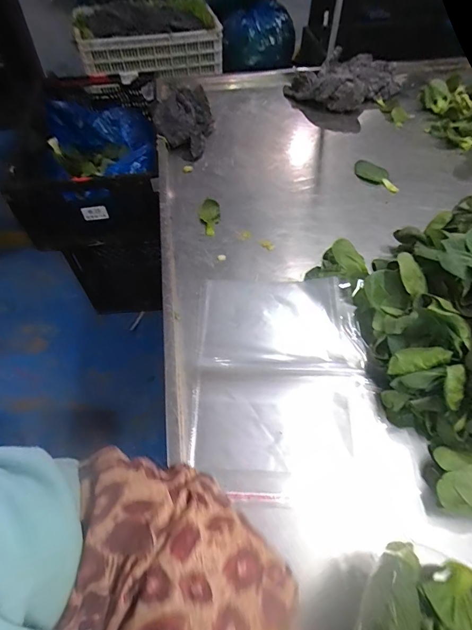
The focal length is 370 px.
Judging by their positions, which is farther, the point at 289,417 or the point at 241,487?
the point at 289,417

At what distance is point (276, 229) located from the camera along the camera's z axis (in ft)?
2.57

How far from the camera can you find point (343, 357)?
60.5 centimetres

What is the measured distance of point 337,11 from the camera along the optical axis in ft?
3.52

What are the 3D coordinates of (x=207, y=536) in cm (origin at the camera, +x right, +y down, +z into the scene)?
(-1.8, 13.5, 22.6)

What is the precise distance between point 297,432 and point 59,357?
4.603ft

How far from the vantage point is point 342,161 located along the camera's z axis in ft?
3.04

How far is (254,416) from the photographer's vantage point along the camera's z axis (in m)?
0.56

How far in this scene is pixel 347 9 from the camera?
1.08 meters

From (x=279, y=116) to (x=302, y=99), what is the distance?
97 millimetres

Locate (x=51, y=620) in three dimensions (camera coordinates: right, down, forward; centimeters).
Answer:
(-9.7, 16.0, 19.5)

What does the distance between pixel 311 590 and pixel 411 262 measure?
0.47 metres

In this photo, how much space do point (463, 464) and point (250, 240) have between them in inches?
20.59

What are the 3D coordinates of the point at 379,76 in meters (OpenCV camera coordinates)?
(0.417, -0.690, 1.073)

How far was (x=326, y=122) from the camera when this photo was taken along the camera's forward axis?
1.00 m

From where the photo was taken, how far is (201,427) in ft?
1.80

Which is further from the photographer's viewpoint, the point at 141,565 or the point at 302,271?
the point at 302,271

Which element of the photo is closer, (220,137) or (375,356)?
(375,356)

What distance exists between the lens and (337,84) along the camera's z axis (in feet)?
3.34

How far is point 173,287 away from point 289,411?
0.30 metres

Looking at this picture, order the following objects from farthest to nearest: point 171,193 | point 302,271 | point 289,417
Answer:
point 171,193, point 302,271, point 289,417

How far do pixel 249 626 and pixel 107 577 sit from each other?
0.270ft

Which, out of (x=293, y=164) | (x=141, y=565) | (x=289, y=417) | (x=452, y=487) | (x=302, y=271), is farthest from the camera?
(x=293, y=164)
